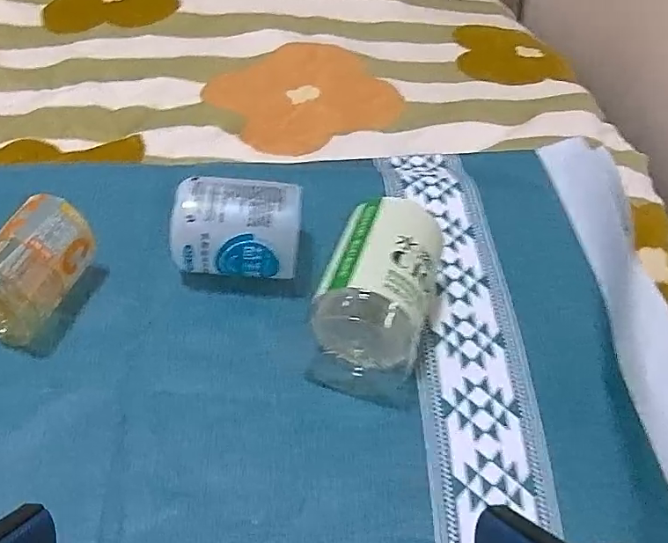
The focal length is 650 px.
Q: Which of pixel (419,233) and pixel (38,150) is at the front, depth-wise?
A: Pixel (419,233).
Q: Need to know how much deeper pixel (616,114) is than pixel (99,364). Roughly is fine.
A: About 0.77 m.
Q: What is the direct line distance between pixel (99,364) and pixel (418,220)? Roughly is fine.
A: About 0.21 m.
